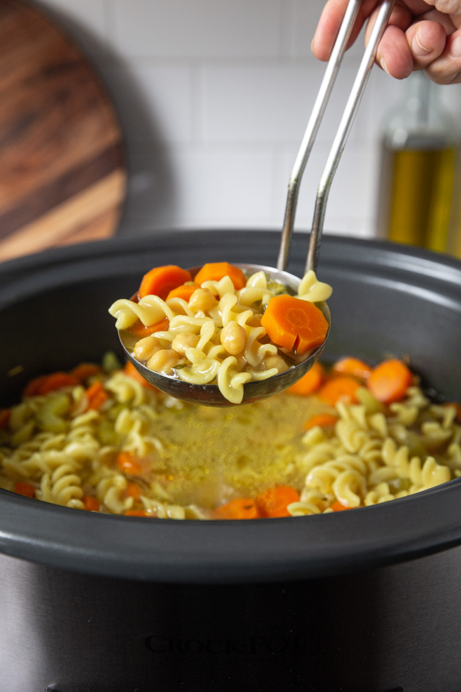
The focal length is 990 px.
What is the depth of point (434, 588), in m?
0.360
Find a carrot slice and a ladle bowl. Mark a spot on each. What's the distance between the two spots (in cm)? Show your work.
Carrot slice: at (294, 323), depth ~ 43.0 cm
Ladle bowl: at (249, 387), depth ~ 42.0 cm
Offset across the image ~ 3.4 cm
Depth offset = 43.0 - 42.0 = 1.0 cm
Distance = sqrt(offset across the image**2 + depth offset**2) = sqrt(3.4**2 + 1.0**2) = 3.5 cm
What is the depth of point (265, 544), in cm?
34.2
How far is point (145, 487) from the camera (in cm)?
48.6
